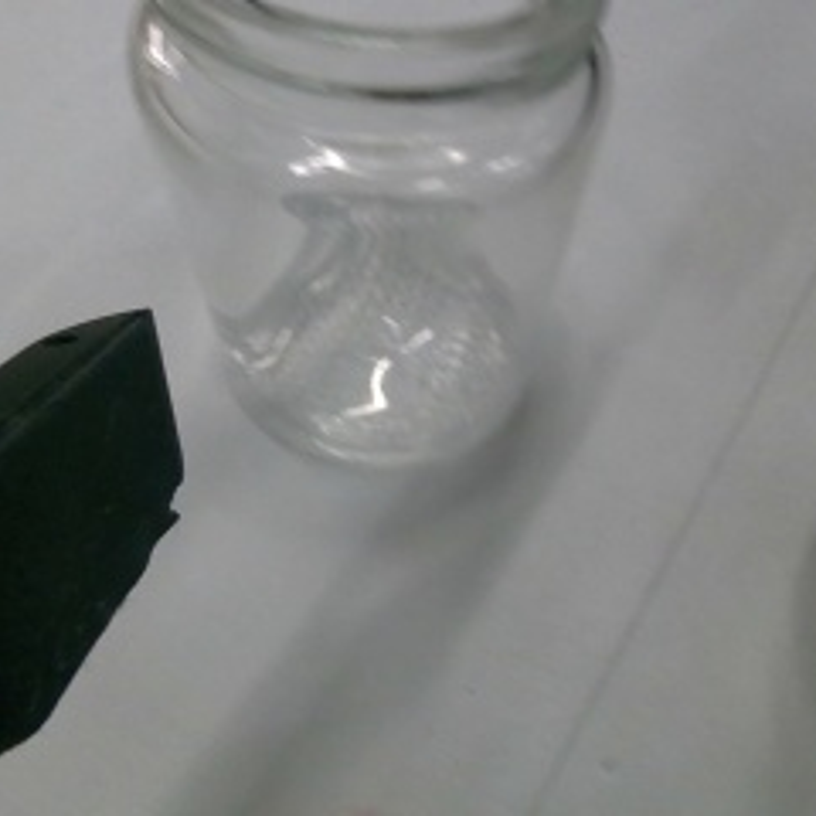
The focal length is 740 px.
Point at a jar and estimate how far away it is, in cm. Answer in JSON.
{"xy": [358, 314], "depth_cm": 18.7}
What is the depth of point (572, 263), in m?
0.20
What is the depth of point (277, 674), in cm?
14.1
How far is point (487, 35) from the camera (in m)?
0.25
